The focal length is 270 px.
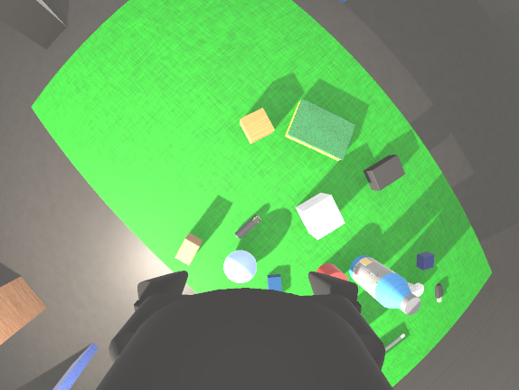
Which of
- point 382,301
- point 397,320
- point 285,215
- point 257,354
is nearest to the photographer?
point 257,354

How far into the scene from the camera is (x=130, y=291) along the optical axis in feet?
4.558

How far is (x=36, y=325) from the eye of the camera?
1.333m

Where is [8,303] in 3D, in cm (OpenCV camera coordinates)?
(-156.6, 68.3, 104.4)

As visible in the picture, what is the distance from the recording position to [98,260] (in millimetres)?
1355

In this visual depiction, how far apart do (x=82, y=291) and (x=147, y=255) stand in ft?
1.845

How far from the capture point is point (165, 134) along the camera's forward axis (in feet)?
1.449

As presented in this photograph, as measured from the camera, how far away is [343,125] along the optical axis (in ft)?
1.461

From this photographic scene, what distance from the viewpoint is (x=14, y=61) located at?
1167 millimetres

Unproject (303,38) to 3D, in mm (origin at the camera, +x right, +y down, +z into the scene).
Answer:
(86, -301, 451)

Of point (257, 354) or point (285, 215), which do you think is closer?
point (257, 354)

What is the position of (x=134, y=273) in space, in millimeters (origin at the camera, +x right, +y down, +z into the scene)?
(-721, 450, 1383)

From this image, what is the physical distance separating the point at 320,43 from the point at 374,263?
1.407ft

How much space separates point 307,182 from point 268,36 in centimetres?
28.6

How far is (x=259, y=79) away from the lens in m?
0.450

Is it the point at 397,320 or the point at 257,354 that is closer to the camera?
the point at 257,354

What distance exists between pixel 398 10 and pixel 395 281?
1955 mm

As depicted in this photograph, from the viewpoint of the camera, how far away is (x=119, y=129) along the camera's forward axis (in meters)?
0.432

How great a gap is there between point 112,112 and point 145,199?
176 millimetres

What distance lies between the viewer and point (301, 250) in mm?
482

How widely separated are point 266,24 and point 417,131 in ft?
4.764

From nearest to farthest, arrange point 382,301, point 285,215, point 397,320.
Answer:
point 382,301 → point 285,215 → point 397,320
